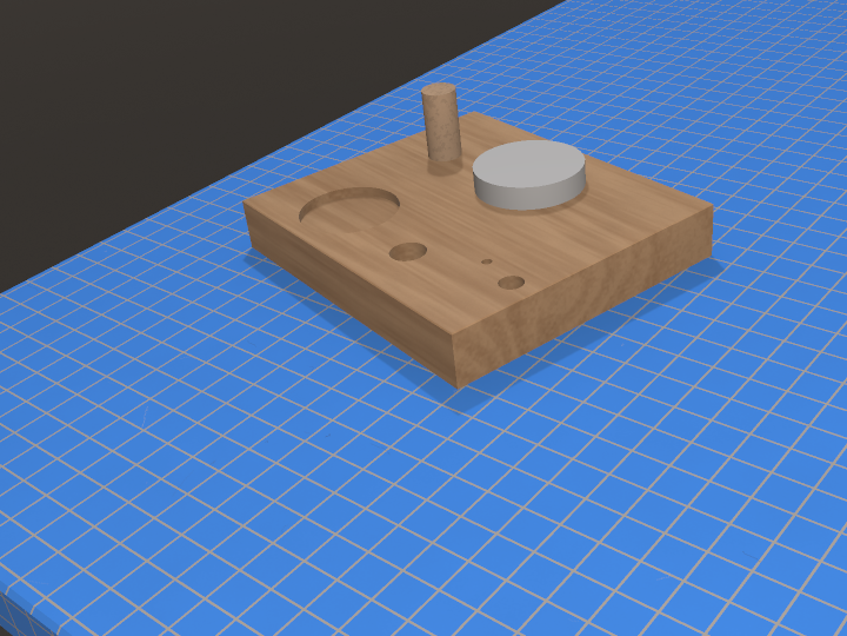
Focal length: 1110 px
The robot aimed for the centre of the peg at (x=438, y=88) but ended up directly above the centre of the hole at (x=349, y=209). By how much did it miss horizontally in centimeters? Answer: 7
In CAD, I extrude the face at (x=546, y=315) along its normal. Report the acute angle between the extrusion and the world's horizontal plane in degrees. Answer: 0
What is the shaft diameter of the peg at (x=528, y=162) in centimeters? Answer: 5
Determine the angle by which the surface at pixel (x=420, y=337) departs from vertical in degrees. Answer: 0
